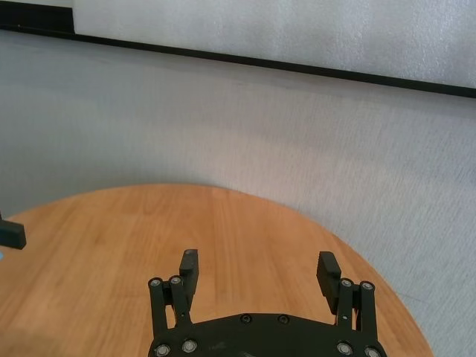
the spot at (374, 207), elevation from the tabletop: 4.2 cm
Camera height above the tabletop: 28.3 cm
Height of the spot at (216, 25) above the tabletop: 28.9 cm
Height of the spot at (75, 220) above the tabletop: 0.0 cm
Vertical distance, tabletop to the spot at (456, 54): 28.3 cm
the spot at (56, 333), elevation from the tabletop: 0.0 cm
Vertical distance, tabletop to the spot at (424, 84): 24.5 cm
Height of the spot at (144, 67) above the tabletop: 20.6 cm
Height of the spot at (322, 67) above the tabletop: 24.8 cm
